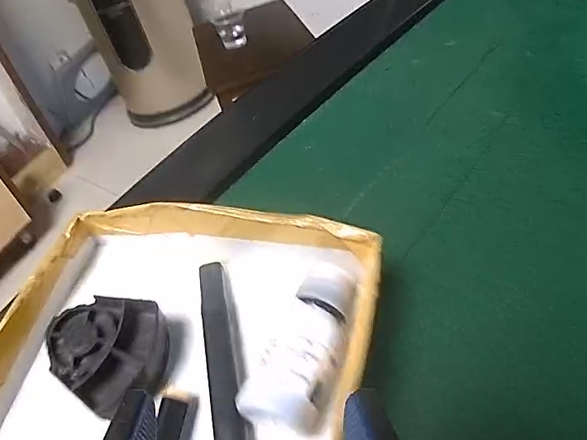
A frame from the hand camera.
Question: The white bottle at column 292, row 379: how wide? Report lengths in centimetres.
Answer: 3.0 cm.

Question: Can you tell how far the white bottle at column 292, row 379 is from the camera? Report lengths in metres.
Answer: 0.204 m.

